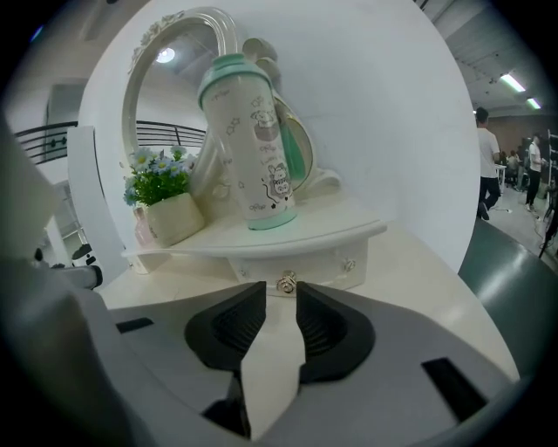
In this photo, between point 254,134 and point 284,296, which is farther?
point 284,296

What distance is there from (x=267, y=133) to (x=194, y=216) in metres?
0.199

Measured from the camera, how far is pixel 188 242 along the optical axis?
0.600ft

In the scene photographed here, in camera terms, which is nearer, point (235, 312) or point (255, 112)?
point (235, 312)

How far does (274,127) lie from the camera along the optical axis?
0.379 feet

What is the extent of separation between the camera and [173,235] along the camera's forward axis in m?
0.184

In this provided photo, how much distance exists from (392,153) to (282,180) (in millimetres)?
212

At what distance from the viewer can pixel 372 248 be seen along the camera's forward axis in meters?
0.192

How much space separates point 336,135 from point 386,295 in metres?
0.240

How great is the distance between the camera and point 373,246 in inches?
7.69

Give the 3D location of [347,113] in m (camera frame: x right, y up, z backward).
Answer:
(0.110, 0.174, -0.166)

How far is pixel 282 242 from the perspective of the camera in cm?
11.0

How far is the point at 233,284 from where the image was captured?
0.669 feet

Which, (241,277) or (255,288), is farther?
(241,277)

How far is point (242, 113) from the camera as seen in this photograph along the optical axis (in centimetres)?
9.8

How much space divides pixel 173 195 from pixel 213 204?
3.33 inches

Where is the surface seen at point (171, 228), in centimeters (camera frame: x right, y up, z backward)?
(-17.8, -1.3, -18.1)

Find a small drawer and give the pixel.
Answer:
(306,265)

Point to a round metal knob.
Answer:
(286, 281)
